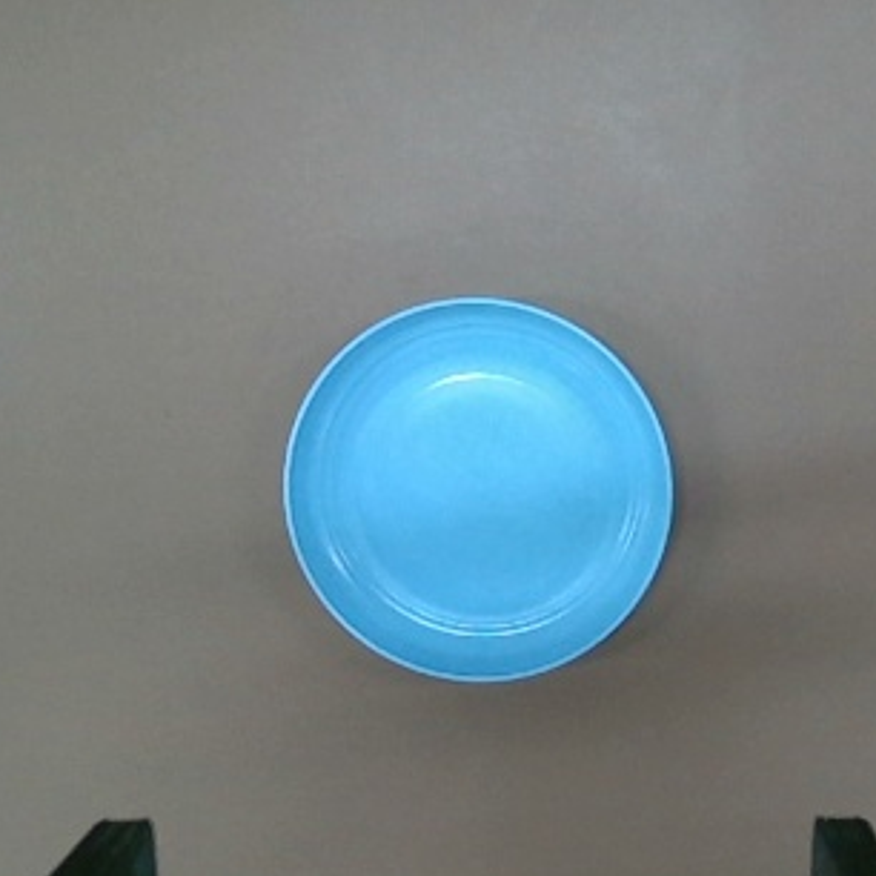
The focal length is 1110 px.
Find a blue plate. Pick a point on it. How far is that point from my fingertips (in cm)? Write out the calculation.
Where the fingertips would meet: at (489, 841), depth ~ 16.4 cm
Blue plate: at (476, 485), depth ~ 58.0 cm
Ahead = object depth - fingertip depth = 58.0 - 16.4 = 41.6 cm
Right of the fingertips ~ -3.2 cm
Down from the fingertips ~ -2.9 cm
Distance = sqrt(ahead**2 + right**2 + down**2) = sqrt(41.6**2 + (-3.2)**2 + (-2.9)**2) = 41.8 cm
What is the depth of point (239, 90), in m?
0.57
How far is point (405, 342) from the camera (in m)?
0.57
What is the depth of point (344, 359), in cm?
55.8
